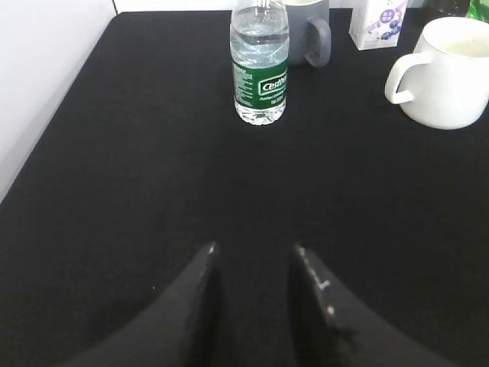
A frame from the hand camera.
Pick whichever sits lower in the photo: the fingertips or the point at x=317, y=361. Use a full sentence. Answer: The point at x=317, y=361 is lower in the photo.
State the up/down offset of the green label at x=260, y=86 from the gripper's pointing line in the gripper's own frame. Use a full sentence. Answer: Viewed through the wrist-mounted camera, the green label at x=260, y=86 is displaced vertically from the gripper's boresight by 0.8 inches up.
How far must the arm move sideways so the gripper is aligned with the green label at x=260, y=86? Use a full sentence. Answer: The arm's lateral step to align the jaws with the green label at x=260, y=86 is 0.4 inches right.
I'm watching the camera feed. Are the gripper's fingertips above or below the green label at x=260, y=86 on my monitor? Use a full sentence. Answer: In the photo, the gripper's fingertips are below the green label at x=260, y=86.
